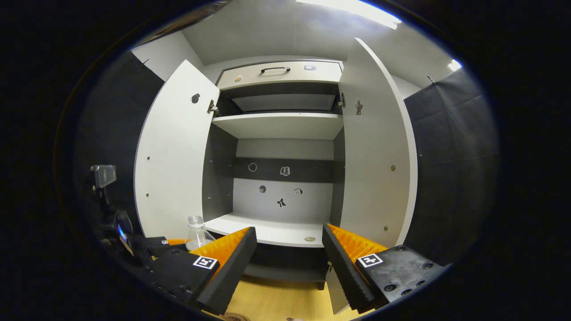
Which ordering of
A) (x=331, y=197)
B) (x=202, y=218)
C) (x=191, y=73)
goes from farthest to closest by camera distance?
(x=331, y=197) → (x=202, y=218) → (x=191, y=73)

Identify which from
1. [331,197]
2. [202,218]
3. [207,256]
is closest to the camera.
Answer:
[207,256]

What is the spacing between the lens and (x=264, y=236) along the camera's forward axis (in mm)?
427

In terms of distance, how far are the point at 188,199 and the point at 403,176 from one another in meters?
0.523

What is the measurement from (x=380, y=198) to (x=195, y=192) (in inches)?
19.90

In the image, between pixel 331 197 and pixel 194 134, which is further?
pixel 331 197

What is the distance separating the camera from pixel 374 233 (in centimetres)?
17.5

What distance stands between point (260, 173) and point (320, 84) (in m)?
0.517

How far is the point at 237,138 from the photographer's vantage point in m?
0.707

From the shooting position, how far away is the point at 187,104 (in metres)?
0.320

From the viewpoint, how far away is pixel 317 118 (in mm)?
438

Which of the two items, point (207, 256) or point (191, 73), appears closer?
point (207, 256)

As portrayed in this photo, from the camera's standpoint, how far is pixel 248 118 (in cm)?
45.8

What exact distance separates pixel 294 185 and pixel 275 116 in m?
0.369

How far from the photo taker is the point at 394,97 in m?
0.134

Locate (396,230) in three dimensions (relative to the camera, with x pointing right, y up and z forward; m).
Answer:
(0.138, -0.094, 0.120)

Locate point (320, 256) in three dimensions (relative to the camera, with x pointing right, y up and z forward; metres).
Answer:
(0.186, -0.562, 0.604)

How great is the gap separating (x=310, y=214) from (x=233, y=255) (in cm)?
60.5

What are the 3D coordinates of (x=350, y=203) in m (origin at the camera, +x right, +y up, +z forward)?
(0.161, -0.114, 0.320)

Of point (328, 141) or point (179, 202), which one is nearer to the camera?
point (179, 202)

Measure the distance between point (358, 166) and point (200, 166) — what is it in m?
0.477

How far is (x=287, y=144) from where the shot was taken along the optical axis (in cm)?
67.7

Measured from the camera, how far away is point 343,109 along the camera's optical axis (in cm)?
39.7
